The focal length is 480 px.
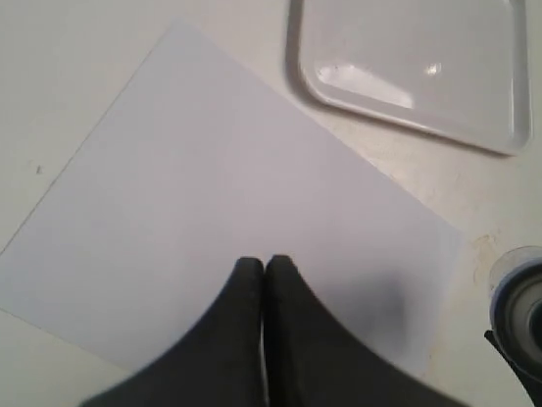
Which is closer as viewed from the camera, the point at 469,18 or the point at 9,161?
the point at 9,161

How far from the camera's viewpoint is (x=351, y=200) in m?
0.374

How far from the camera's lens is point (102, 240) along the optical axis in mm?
286

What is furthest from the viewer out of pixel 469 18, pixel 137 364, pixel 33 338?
pixel 469 18

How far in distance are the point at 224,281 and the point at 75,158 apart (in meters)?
0.121

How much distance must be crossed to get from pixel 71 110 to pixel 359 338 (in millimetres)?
253

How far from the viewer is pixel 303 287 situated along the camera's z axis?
0.331 feet

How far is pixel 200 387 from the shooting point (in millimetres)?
63

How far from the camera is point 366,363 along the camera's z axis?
0.238 feet

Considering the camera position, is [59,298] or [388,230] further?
[388,230]

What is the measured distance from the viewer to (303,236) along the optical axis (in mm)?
351

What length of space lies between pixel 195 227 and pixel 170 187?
0.030 m

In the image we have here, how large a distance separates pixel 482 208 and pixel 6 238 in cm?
37.9

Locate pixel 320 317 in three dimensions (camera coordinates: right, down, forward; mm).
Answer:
(9, 21, 89)

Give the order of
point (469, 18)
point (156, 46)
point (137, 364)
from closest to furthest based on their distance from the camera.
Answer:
point (137, 364)
point (156, 46)
point (469, 18)

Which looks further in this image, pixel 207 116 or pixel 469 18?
pixel 469 18

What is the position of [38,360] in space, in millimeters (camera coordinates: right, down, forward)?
(-125, 84, 265)

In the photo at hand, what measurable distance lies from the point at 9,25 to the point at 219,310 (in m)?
0.265

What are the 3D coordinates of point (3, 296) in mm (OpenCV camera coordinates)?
(-143, 49, 260)

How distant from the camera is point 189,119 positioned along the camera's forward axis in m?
0.321

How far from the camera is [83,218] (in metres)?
0.283

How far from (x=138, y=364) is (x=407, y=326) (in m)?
0.207

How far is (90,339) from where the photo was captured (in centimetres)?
27.8
